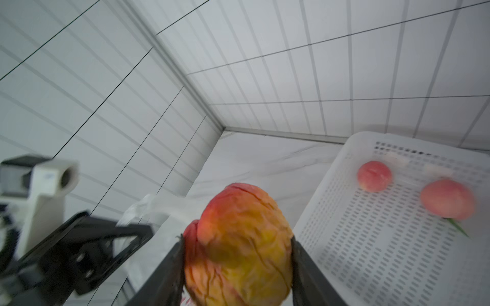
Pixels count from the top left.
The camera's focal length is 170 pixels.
How far does the peach at (375, 177) sit to either side of the jaws? Right by 306 mm.
How far must the jaws travel forward to reach the level of the peach at (375, 177)? 259 mm.
